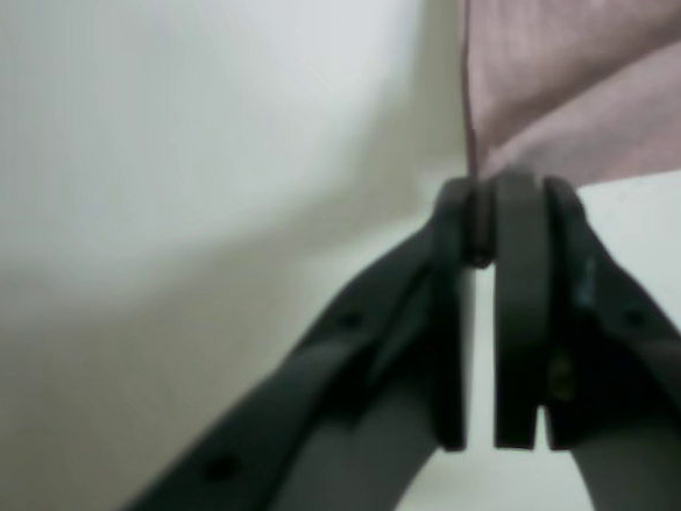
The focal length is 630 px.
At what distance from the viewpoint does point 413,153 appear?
8.09 inches

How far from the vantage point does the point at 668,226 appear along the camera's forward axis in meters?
0.162

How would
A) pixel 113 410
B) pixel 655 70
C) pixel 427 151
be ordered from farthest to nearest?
1. pixel 113 410
2. pixel 427 151
3. pixel 655 70

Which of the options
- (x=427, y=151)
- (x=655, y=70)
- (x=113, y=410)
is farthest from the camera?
(x=113, y=410)

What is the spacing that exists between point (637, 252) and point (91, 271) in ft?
0.716

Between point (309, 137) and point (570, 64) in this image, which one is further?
point (309, 137)

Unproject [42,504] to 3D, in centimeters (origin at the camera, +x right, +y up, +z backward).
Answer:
(-12.6, -11.0, -31.9)

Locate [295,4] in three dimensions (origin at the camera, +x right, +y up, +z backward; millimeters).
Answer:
(-14, 86, -227)

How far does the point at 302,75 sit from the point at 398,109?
0.039m

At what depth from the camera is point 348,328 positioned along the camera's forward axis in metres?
0.088

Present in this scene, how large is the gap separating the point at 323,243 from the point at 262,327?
1.60 inches

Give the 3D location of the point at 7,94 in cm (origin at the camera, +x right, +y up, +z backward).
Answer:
(-13.3, 6.7, -30.4)

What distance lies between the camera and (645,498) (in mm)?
70

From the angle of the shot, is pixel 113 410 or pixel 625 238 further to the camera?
pixel 113 410

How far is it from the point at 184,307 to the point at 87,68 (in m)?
0.103

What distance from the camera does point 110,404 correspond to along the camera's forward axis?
291 millimetres

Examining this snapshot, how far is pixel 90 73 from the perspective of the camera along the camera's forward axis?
0.280 meters

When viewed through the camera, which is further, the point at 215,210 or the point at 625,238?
the point at 215,210

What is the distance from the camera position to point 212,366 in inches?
10.17

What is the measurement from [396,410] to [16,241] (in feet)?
0.859

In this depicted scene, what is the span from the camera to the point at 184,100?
0.256 metres

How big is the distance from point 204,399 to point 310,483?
0.656 ft

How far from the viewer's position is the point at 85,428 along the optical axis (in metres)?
0.300
